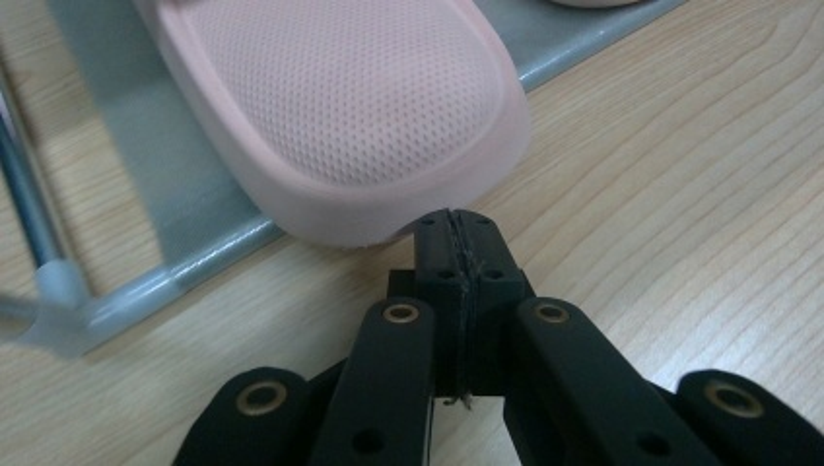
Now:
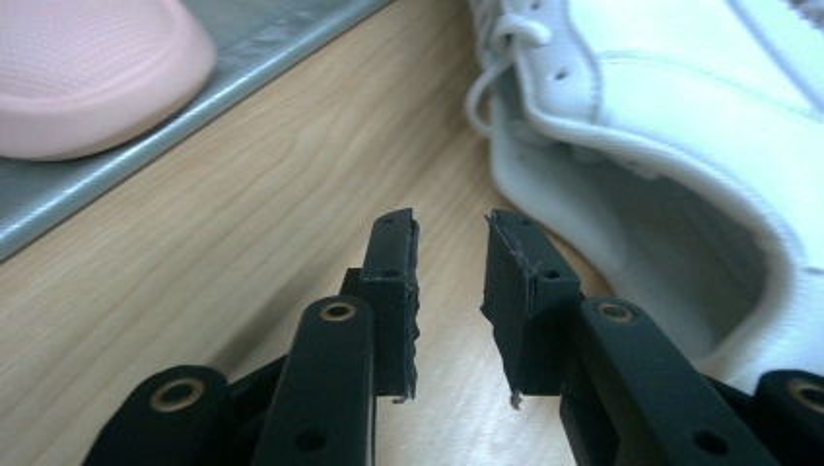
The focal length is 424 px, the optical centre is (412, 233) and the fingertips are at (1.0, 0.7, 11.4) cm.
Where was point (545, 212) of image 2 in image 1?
out of view
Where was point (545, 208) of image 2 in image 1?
out of view
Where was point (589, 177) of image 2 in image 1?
out of view
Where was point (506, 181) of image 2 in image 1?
out of view
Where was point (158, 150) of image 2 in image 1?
[650, 17]
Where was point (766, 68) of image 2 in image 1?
out of view
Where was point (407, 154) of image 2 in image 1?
out of view
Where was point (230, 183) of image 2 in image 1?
[715, 56]
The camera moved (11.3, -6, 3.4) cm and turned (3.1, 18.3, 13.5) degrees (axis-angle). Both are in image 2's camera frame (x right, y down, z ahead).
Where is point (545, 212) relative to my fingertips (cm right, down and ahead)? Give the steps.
In image 1: out of view, so can't triangulate
Depth ≈ 17.1 cm
Right of the camera = (x - centre x) * depth / focal length = (545 - 412) * 17.1 / 424 = 5.4 cm
Down from the camera = (y - centre y) * depth / focal length = (212 - 233) * 17.1 / 424 = -0.8 cm
From the fingertips = (right, down, depth) - fingertips = (5.4, -0.8, 17.1) - (1.0, 0.7, 11.4) = (4.4, -1.5, 5.7) cm
Between the fingers? no
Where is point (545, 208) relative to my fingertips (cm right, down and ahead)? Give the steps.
In image 1: out of view, so can't triangulate
Depth ≈ 17.0 cm
Right of the camera = (x - centre x) * depth / focal length = (545 - 412) * 17.0 / 424 = 5.3 cm
Down from the camera = (y - centre y) * depth / focal length = (208 - 233) * 17.0 / 424 = -1.0 cm
From the fingertips = (right, down, depth) - fingertips = (5.3, -1.0, 17.0) - (1.0, 0.7, 11.4) = (4.3, -1.7, 5.6) cm
Between the fingers? no
